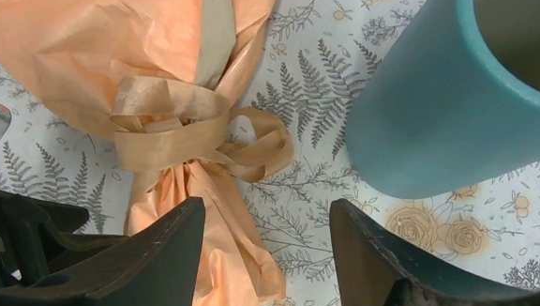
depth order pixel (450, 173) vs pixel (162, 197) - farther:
Pixel (162, 197).
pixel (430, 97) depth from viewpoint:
6in.
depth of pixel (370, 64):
13in.
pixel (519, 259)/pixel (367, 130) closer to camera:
Pixel (367, 130).
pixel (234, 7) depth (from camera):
11in.
